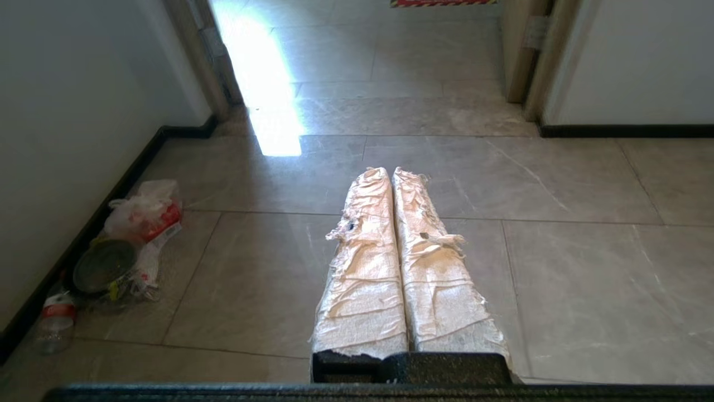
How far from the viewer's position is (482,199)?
103.9 cm

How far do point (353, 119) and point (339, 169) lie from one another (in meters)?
0.276

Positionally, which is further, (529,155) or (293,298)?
(529,155)

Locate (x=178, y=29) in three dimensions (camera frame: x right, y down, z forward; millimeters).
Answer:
(-569, -554, 1132)

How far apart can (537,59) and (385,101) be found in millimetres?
548

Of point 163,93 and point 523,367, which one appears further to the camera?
point 163,93

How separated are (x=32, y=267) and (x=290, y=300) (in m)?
0.652

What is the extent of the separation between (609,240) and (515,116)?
1.836 feet

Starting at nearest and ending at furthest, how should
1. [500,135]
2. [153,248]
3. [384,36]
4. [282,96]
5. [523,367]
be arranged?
[523,367] → [153,248] → [500,135] → [282,96] → [384,36]

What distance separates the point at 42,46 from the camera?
891 millimetres

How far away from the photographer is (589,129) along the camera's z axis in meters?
1.162

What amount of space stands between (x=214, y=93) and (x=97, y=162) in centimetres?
45.8

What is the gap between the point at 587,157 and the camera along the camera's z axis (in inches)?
43.90

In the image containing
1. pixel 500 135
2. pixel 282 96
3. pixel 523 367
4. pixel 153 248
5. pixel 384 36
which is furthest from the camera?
pixel 384 36

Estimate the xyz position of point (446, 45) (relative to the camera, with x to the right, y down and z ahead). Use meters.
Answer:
(0.422, -0.759, 1.717)

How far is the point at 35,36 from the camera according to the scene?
2.870 ft

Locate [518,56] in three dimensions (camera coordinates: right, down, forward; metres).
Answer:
(0.543, -0.500, 1.212)

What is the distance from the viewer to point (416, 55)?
5.475 feet

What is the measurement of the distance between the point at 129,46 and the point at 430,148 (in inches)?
39.49

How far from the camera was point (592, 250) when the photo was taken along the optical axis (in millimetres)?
891

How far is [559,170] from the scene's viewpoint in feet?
3.569

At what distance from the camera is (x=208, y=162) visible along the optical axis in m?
1.252

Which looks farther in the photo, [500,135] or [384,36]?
[384,36]
